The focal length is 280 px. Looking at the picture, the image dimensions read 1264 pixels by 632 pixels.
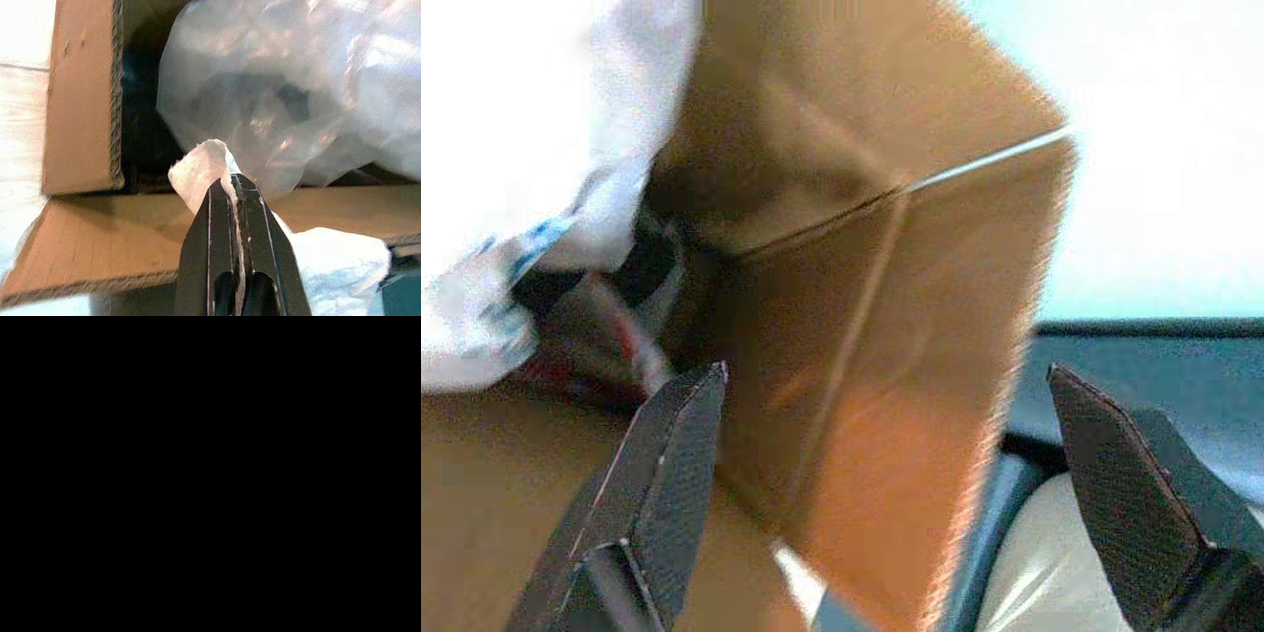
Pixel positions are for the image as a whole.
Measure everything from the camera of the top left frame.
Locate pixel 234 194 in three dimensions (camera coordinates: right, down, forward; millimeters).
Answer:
(7, 11, 86)

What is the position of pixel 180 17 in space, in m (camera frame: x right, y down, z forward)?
(-0.022, -0.107, 0.212)

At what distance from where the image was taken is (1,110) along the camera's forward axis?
1.705ft

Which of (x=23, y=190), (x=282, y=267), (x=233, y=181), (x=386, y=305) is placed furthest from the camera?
(x=386, y=305)

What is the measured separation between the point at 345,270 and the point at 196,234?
57 millimetres

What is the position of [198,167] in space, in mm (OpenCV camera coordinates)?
(-5, 4, 123)

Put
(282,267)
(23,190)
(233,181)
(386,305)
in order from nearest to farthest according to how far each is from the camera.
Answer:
(282,267) → (233,181) → (23,190) → (386,305)

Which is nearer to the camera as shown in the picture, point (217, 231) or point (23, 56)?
point (217, 231)

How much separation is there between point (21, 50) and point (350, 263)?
2.207 feet

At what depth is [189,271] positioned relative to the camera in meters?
0.065

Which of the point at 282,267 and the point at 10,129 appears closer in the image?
the point at 282,267

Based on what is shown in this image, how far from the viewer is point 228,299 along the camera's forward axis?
0.066m

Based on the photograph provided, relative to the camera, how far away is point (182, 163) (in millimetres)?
133

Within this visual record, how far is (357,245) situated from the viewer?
100 mm

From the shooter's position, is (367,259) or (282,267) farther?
(367,259)

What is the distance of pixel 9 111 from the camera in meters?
0.524

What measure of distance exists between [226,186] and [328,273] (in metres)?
0.045

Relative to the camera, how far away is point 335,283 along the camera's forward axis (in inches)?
3.71

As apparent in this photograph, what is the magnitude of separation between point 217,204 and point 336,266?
0.156 ft

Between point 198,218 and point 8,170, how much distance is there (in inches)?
21.74

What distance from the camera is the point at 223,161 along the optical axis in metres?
0.112

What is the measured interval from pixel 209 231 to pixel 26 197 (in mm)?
534

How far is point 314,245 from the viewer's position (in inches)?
3.84
